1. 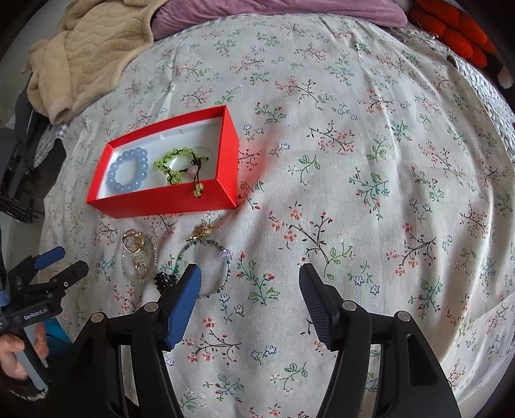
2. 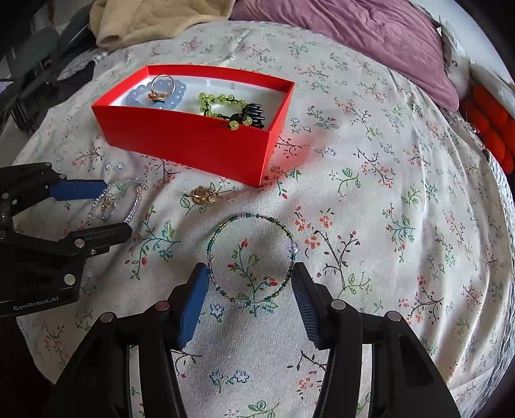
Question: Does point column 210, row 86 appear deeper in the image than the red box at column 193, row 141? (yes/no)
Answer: yes

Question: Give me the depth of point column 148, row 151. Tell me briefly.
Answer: About 160 millimeters.

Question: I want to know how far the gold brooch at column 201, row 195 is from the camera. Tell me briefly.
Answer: Around 152 millimeters.

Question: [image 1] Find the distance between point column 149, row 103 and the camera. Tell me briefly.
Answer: 288 millimeters from the camera.

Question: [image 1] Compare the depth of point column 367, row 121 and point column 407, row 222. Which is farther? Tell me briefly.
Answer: Point column 367, row 121 is the more distant one.

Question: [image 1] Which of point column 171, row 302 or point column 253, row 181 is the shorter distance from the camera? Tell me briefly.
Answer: It's point column 171, row 302.

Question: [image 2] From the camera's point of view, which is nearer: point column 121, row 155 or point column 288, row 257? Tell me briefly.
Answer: The closer one is point column 288, row 257.

